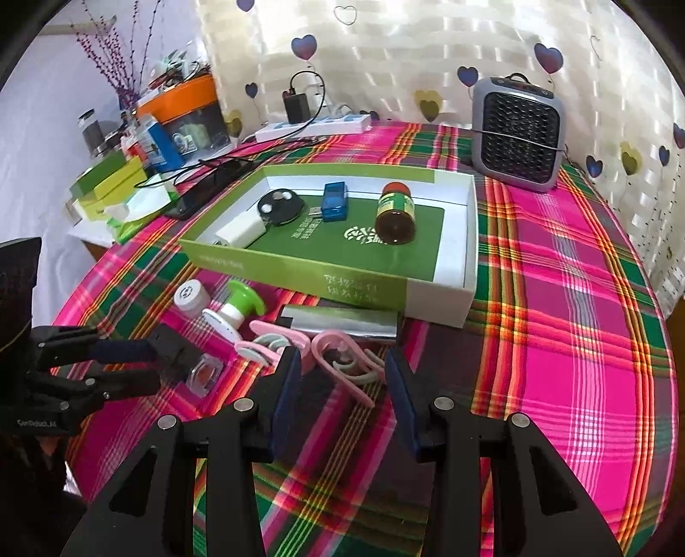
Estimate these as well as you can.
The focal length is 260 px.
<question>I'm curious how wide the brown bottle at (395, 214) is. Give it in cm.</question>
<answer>2.9</answer>
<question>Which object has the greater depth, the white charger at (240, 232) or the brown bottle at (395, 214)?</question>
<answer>white charger</answer>
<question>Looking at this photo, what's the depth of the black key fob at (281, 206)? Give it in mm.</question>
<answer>247</answer>
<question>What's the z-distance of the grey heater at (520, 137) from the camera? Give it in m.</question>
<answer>0.207</answer>
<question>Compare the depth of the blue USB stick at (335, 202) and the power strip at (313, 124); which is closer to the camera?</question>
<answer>blue USB stick</answer>
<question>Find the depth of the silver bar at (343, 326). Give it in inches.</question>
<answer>6.1</answer>
